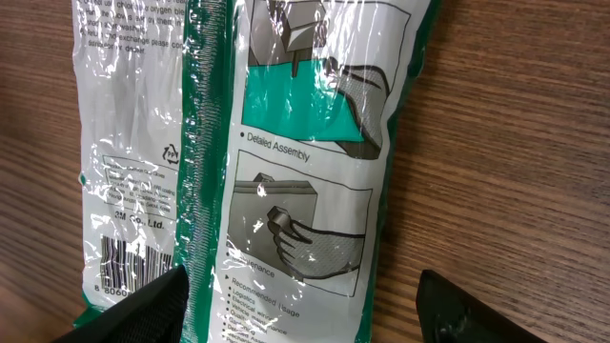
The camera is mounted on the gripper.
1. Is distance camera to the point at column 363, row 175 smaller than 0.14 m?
Yes.
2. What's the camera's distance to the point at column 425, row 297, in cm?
About 8.8 cm.
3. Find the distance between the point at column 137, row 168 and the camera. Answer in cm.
About 12.3 cm.
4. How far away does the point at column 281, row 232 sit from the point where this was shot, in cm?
About 10.4 cm.
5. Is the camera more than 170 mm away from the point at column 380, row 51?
No.
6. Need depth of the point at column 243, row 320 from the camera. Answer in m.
About 0.122 m.
